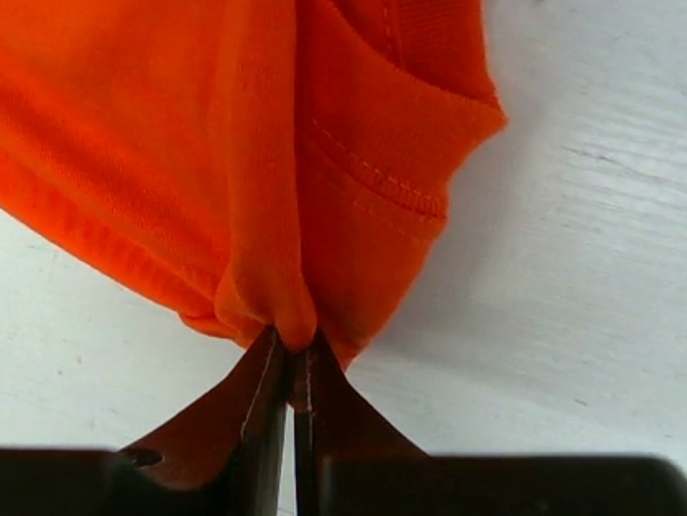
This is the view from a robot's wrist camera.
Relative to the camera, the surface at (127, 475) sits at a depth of 1.3 inches.
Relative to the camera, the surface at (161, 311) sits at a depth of 6.5 inches.
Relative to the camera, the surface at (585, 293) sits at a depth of 5.4 inches.
